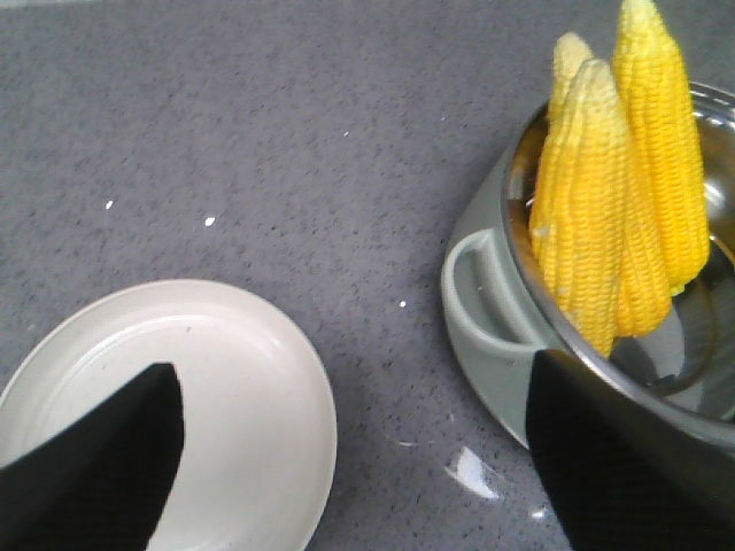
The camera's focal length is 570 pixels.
the white plate at pixel <256, 470> fingertip range	10.2 inches
the corn at pixel <578, 223> distance from viewpoint	11.5 inches
lateral gap to the corn at pixel <578, 223>	Right 4.6 inches
